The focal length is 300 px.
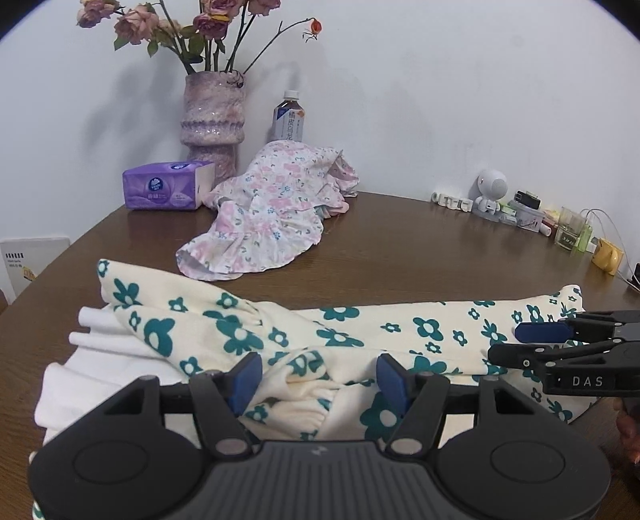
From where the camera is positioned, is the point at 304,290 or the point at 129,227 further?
the point at 129,227

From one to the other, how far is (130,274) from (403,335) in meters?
0.199

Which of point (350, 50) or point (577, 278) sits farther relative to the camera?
point (350, 50)

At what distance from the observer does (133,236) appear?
334 millimetres

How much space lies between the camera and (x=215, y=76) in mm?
409

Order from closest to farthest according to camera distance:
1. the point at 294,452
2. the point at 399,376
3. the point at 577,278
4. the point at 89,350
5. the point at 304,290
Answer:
1. the point at 294,452
2. the point at 399,376
3. the point at 89,350
4. the point at 304,290
5. the point at 577,278

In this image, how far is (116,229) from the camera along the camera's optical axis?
34.9 cm

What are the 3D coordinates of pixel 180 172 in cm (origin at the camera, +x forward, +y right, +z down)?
(38.5, -20.9, -17.7)

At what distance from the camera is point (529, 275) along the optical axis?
0.401m

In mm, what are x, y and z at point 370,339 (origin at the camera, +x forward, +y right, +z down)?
(205, 34, 34)

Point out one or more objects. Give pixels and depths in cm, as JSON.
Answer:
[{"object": "purple tissue pack", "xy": [164, 186], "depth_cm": 39.3}, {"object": "crumpled pink floral garment", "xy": [264, 212], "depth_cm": 34.4}, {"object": "drink bottle", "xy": [289, 118], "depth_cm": 51.5}]

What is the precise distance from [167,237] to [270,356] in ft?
0.871

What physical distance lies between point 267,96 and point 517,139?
67.7 centimetres

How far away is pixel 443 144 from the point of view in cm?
63.6

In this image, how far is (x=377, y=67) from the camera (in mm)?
525

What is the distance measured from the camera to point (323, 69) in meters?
0.522

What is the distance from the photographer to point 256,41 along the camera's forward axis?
18.40 inches

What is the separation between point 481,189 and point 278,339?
0.719 metres
